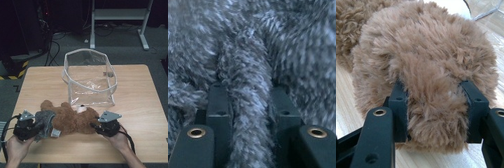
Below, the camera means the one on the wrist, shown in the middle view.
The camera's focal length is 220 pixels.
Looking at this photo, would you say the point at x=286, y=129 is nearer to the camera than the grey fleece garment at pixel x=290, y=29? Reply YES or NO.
YES
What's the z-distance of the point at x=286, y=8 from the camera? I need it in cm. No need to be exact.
Estimated at 12 cm.
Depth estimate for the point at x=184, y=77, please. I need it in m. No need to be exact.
Roughly 0.12 m from the viewpoint.
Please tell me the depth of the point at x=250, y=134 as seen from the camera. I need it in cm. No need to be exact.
It's 8 cm away.
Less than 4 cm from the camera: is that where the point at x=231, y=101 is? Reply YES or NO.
NO
